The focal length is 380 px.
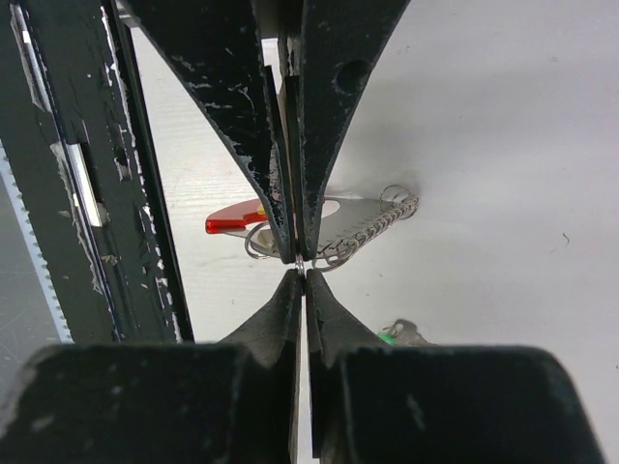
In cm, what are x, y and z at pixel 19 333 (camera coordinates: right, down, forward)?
(-28.8, 9.9, 37.2)

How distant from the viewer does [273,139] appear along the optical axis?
9.2 cm

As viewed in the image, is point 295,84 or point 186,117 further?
point 186,117

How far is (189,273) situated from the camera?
0.325m

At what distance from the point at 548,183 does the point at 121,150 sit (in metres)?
0.316

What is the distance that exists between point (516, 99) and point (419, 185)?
0.270 ft

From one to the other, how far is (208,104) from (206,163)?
0.722 feet

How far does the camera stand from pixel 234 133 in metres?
0.087

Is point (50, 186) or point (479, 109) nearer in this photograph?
point (479, 109)

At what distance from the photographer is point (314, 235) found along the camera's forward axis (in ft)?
0.412

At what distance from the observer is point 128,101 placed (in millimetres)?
278

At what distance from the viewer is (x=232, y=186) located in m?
0.292

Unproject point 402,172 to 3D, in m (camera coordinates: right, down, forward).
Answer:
(0.067, -0.044, 0.272)

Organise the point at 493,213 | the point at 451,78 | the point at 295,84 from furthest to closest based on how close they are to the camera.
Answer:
the point at 493,213, the point at 451,78, the point at 295,84

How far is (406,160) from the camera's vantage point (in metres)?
0.268

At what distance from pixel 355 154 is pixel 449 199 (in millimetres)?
76

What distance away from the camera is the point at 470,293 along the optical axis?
0.298 meters

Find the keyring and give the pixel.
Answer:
(257, 246)
